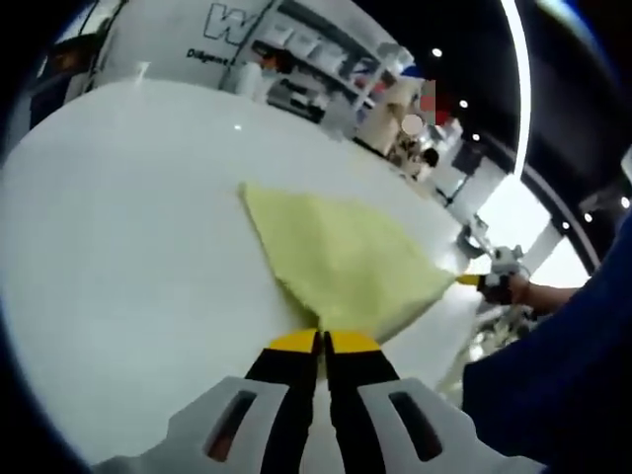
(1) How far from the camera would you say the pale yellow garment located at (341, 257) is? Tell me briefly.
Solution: The camera is 234 mm from the pale yellow garment located at (341, 257).
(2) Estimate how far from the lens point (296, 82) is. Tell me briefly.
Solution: Around 2252 mm.
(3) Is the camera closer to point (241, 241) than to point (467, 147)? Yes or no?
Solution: yes
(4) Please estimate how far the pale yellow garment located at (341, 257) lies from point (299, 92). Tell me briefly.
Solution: It comes to 2954 mm.
